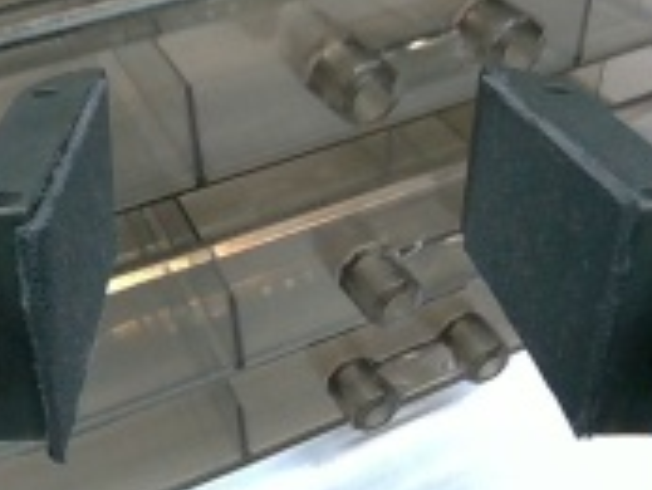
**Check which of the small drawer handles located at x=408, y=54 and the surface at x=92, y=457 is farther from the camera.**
the surface at x=92, y=457

